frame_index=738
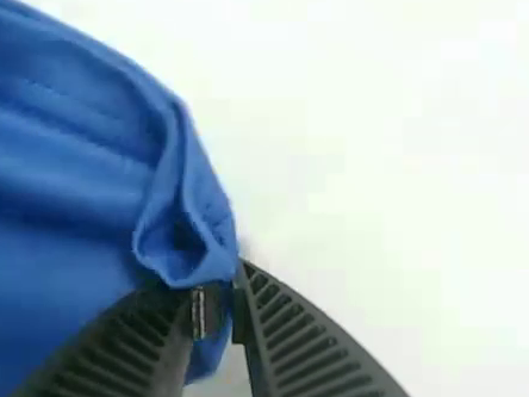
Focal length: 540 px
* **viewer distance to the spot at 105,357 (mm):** 93
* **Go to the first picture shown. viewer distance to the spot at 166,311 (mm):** 109
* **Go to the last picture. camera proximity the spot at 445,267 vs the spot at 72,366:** spot at 72,366
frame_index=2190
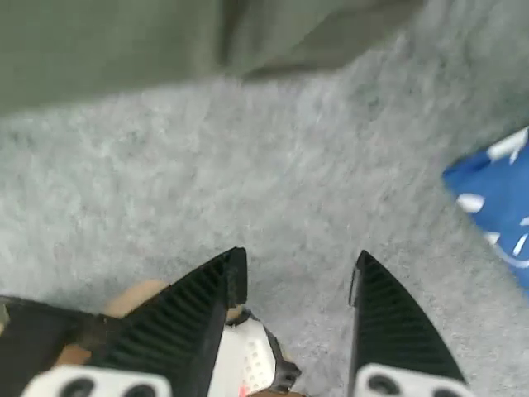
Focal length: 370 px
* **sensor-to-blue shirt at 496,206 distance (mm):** 172
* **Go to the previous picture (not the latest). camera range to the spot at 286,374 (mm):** 93
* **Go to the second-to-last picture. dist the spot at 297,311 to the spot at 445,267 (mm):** 135
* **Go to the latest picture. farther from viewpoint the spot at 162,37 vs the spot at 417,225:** spot at 417,225
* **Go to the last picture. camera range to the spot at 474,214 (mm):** 179
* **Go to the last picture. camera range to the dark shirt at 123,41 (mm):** 157
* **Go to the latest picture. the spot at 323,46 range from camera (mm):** 153
